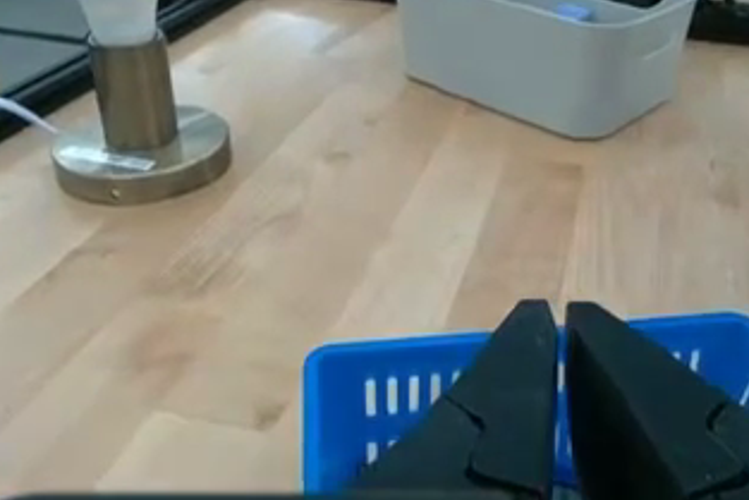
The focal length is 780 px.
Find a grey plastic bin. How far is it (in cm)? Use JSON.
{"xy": [575, 72], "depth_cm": 49.6}
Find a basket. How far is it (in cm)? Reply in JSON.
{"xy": [376, 379], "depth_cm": 24.2}
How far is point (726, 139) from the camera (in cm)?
54.1
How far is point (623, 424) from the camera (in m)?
0.076
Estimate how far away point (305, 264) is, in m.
0.382
